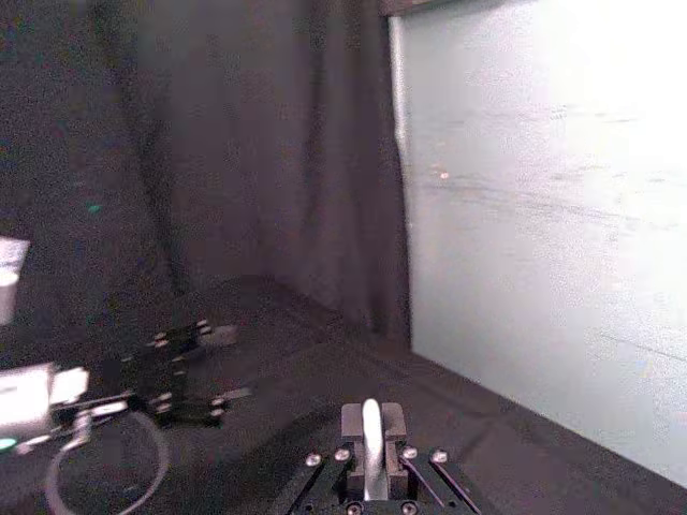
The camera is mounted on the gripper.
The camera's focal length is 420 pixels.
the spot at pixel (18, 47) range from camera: 60.4 cm
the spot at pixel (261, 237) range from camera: 89.1 cm
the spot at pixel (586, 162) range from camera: 62.3 cm
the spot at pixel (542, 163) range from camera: 67.3 cm
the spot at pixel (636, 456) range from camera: 69.5 cm
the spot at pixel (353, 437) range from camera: 14.7 cm
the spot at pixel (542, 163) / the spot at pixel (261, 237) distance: 54.8 cm
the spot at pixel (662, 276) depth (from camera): 59.0 cm
